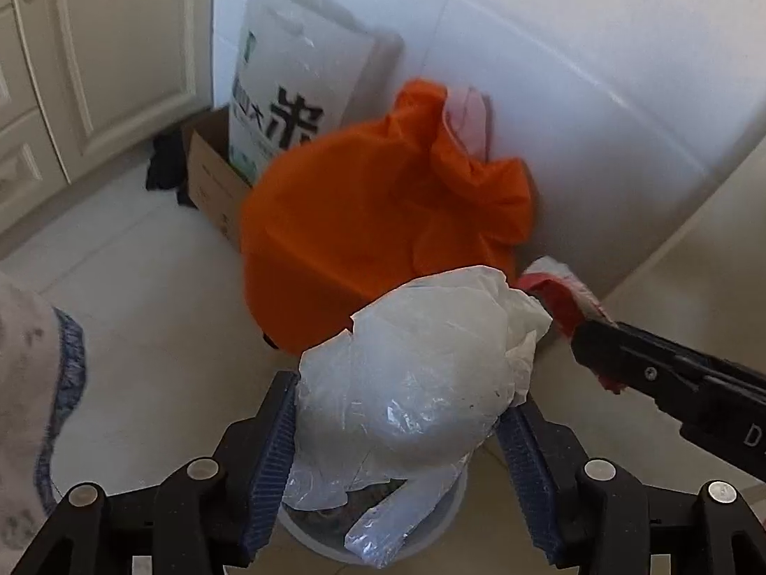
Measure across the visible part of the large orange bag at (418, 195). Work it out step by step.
Physical size ≈ 35.4 cm
Edge pixels: (243, 257), (520, 160)
Apparent size = √((520 − 243)² + (257 − 160)²) = 293 px
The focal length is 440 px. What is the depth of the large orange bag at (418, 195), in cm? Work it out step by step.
Distance = focal length × physical size / apparent size = 440 × 35.4 / 293 = 53.2 cm
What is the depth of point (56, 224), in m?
0.777
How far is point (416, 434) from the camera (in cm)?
9.2
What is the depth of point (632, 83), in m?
0.392
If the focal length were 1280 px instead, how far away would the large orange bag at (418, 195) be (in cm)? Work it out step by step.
Distance = focal length × physical size / apparent size = 1280 × 35.4 / 293 = 154.6 cm
